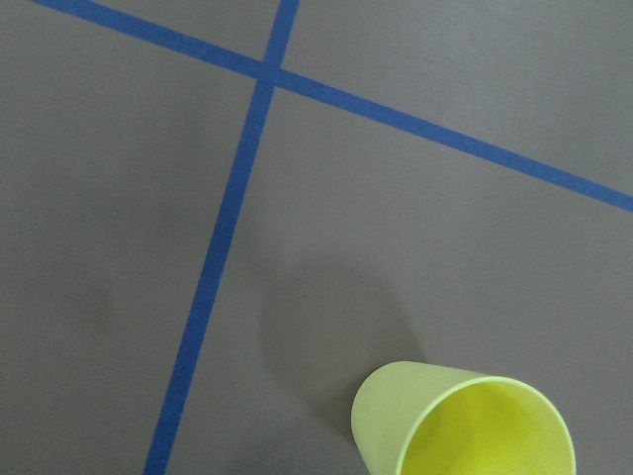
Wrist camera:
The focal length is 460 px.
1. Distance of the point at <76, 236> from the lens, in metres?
Estimated at 0.215 m.
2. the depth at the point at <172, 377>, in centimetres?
22.1 cm.
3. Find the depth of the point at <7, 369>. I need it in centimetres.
That's 20.5 cm.
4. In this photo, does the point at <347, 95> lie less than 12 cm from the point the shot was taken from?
No.
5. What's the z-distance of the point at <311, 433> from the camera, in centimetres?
Maybe 23.5 cm.
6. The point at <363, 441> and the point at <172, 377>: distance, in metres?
I get 0.095 m.
